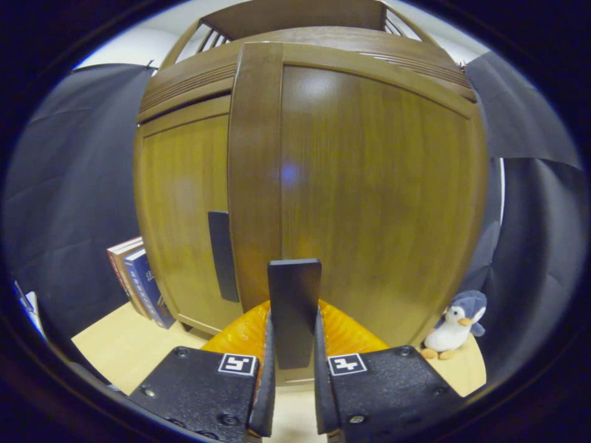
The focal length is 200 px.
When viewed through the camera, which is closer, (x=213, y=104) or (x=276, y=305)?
(x=276, y=305)

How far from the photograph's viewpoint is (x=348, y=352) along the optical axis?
0.071 m

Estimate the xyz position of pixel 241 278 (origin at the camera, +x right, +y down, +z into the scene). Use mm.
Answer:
(-47, 56, 159)

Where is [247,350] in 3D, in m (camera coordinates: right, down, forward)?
(-0.023, 0.071, 0.075)

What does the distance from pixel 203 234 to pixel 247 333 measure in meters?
0.215

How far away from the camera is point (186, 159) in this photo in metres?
0.241

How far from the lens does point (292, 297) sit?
0.357 ft

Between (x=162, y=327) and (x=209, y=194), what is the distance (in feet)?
1.647

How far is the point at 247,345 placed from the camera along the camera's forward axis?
79mm

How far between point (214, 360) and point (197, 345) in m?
0.490

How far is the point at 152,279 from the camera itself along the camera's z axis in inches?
15.05

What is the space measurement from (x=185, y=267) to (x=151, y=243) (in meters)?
0.096

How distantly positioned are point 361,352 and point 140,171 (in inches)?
16.21

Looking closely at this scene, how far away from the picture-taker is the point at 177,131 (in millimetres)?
231

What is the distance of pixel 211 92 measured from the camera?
7.88 inches

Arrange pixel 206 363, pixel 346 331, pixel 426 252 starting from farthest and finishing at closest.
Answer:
pixel 426 252, pixel 346 331, pixel 206 363

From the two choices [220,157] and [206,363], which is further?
[220,157]

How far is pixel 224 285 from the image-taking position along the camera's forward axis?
0.788ft

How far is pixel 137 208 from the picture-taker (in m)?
0.290

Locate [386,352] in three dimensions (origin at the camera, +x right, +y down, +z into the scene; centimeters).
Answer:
(4.1, 6.6, 6.1)

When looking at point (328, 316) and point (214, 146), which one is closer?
point (328, 316)

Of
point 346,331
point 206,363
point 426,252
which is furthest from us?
point 426,252

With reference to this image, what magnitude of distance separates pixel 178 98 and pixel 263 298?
0.346m
